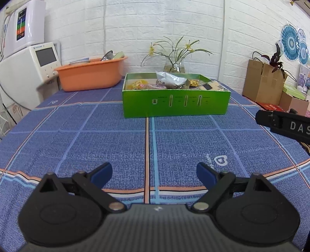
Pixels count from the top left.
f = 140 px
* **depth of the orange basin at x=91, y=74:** 0.483 metres
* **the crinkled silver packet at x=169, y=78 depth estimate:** 0.353 metres
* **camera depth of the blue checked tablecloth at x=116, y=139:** 0.264 metres
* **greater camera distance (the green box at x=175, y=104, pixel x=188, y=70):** Pixel x=188, y=70
